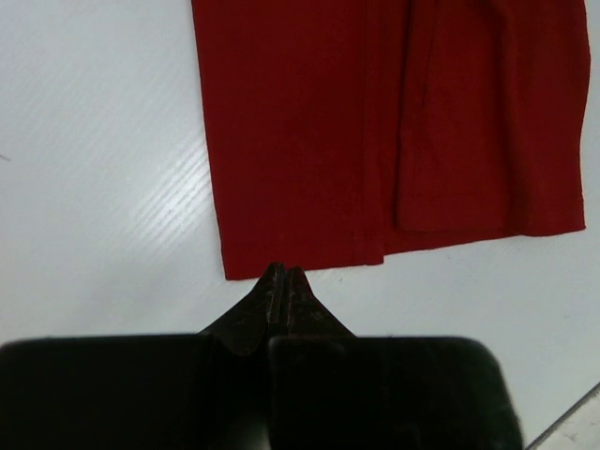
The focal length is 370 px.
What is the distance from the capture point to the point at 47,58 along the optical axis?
211 mm

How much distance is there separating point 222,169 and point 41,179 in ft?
0.369

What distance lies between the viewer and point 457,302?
10.99 inches

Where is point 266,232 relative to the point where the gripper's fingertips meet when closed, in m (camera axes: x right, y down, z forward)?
(-0.018, -0.015, 0.096)

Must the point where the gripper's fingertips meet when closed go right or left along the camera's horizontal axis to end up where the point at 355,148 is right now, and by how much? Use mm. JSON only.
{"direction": "right", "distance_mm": 41}

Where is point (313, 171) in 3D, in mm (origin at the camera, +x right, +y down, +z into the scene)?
(7, -39, 239)

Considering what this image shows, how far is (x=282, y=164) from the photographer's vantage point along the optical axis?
0.236 m

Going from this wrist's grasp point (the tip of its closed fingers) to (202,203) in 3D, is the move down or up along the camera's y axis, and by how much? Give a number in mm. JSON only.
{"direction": "up", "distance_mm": 34}

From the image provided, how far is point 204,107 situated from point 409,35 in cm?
13.5

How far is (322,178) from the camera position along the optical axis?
0.241 m

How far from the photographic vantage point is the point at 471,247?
0.886ft

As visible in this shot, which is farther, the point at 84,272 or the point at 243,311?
the point at 84,272

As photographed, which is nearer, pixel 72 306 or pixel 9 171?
pixel 9 171

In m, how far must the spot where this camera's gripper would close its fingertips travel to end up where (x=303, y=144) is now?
0.111

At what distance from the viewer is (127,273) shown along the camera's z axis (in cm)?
24.6

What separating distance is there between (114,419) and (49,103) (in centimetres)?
24.9

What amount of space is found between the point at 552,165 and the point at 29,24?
1.124 feet

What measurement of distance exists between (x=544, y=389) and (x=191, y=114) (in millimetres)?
353

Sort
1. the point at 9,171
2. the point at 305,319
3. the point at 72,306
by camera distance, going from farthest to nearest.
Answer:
1. the point at 72,306
2. the point at 9,171
3. the point at 305,319

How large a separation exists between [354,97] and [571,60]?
5.87 inches

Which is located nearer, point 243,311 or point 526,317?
point 243,311

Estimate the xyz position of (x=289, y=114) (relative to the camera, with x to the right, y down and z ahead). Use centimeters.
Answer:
(-0.8, -7.2, 22.9)

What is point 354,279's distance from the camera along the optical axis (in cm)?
26.5

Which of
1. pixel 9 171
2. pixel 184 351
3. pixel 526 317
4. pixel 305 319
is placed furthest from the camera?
pixel 526 317

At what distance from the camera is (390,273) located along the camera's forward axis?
26.7cm

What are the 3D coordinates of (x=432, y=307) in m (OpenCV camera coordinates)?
(0.099, 0.058, 0.277)

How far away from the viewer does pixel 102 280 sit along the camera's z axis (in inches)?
9.65
